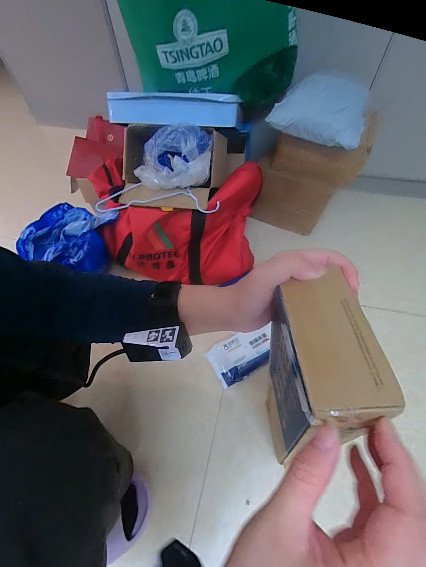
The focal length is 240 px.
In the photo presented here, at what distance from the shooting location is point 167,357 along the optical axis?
0.23m

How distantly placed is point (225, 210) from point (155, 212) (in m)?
0.18

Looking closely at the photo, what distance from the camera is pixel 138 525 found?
1.502ft

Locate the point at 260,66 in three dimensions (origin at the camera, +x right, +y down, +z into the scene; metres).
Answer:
(0.108, -0.493, 0.552)

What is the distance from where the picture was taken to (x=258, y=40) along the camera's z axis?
1.497 feet

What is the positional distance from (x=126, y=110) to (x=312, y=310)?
73.1cm

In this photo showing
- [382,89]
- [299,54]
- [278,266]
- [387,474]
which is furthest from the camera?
[382,89]

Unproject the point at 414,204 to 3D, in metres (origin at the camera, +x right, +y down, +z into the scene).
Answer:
(0.698, -0.274, 0.843)

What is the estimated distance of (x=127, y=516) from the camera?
454 mm

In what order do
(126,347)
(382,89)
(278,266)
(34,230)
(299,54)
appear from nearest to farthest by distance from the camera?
1. (278,266)
2. (126,347)
3. (299,54)
4. (382,89)
5. (34,230)

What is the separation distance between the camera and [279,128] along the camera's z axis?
58.4 cm

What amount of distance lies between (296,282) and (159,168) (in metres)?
0.52

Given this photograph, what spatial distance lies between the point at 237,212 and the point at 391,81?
19.19 inches

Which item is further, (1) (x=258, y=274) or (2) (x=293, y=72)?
(2) (x=293, y=72)

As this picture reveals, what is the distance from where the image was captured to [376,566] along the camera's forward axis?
11.1 cm

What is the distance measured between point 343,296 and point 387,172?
2.975 ft

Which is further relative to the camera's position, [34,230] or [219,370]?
[34,230]

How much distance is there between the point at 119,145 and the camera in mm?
997

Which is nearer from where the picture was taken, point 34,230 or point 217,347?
point 217,347

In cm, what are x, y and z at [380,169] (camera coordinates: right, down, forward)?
(57.7, -39.2, 83.6)

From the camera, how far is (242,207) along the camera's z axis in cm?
68.2

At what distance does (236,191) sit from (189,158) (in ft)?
0.45

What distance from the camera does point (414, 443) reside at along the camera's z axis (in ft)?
1.69
